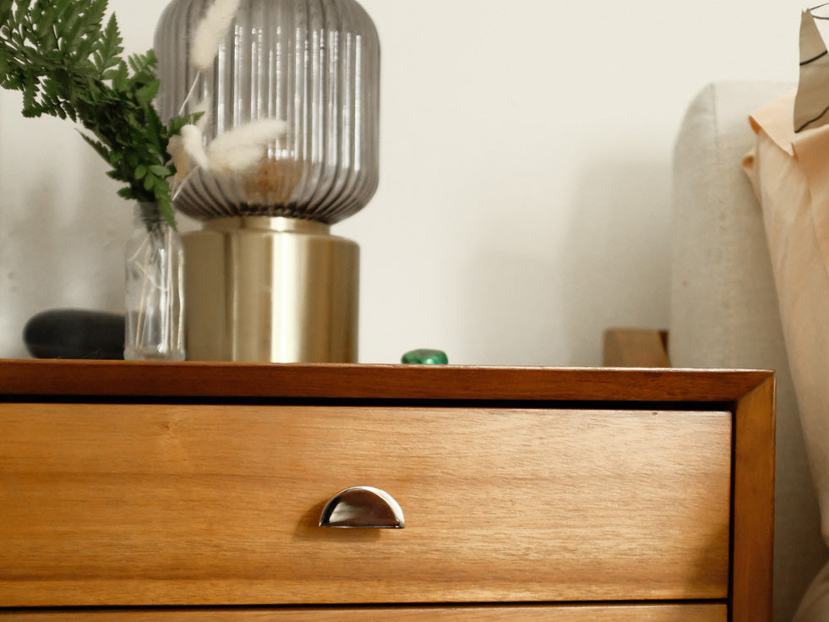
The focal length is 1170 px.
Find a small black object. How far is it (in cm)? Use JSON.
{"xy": [74, 334], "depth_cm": 92.3}
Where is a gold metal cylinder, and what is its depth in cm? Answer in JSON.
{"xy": [269, 291], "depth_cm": 86.3}
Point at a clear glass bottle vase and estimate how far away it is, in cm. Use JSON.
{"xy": [154, 289], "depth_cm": 85.2}
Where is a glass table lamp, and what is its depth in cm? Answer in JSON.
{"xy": [297, 174], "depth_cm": 87.9}
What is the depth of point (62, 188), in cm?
102.6
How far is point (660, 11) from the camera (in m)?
1.067
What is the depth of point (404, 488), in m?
0.730
